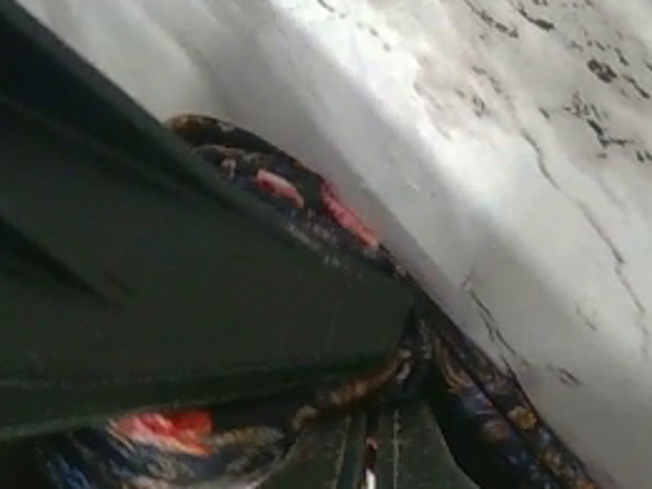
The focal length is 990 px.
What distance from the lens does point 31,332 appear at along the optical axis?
0.11 metres

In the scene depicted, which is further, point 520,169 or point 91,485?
point 91,485

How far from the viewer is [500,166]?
0.382 ft

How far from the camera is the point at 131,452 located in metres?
0.14

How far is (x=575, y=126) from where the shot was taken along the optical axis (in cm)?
10.5

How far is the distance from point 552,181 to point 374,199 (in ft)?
0.11

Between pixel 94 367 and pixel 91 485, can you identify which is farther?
pixel 91 485

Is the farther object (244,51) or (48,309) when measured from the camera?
(244,51)

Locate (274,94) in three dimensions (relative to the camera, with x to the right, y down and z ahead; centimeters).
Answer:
(-0.7, -2.2, 14.6)

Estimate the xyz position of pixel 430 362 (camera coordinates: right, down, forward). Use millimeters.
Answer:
(15, 17, 139)

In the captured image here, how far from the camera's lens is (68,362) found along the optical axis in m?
0.11

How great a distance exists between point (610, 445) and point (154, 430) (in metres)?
0.06

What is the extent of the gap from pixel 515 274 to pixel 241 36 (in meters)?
0.06

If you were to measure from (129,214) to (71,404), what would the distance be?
27 mm

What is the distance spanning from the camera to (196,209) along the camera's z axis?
131 mm

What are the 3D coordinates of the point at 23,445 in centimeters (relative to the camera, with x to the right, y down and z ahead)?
(-4.5, 3.0, 15.1)

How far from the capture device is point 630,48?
0.10 metres

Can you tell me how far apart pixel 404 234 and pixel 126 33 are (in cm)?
6.6

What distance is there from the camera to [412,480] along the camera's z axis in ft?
0.33

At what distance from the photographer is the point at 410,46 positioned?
0.12 m

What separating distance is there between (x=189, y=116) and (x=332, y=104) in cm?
3.6
